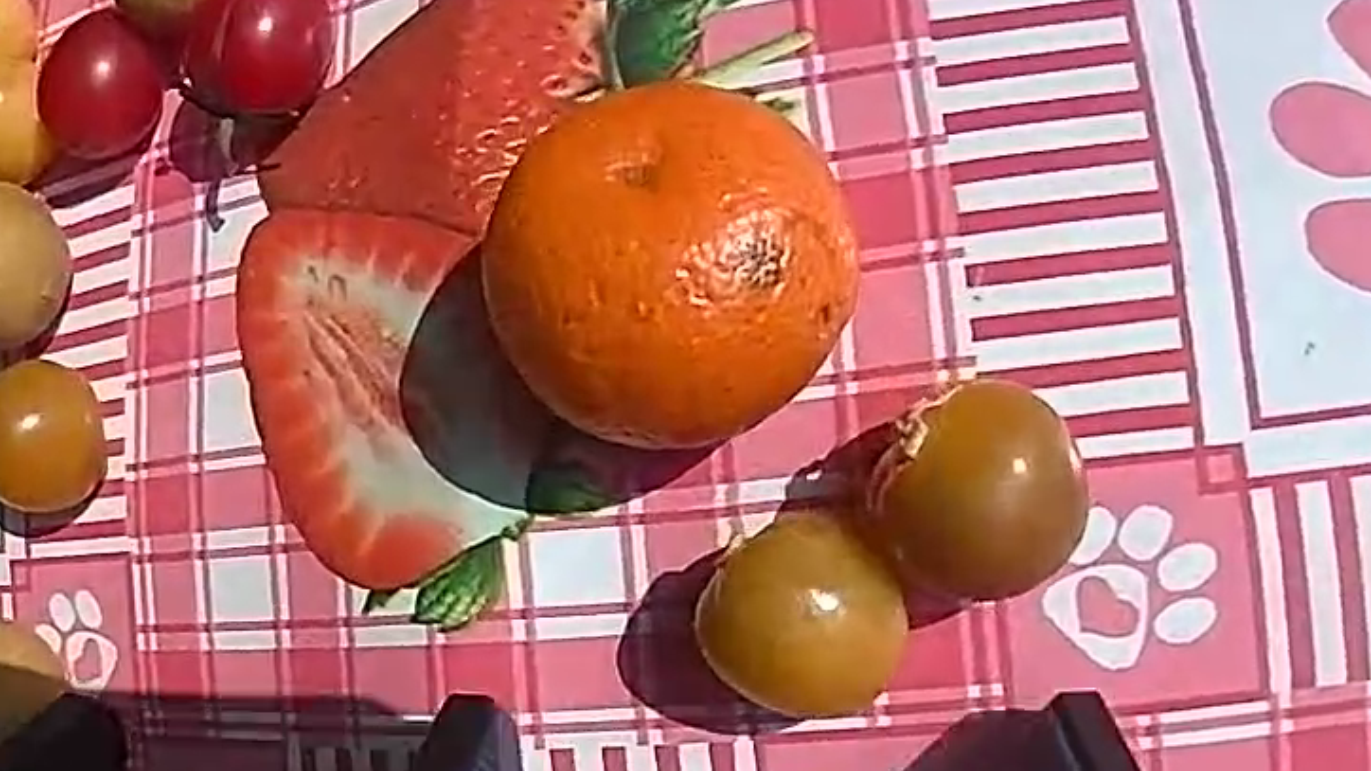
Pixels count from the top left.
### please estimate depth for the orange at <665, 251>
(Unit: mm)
Approximately 109 millimetres.

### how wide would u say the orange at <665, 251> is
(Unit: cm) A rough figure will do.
About 4 centimetres across.

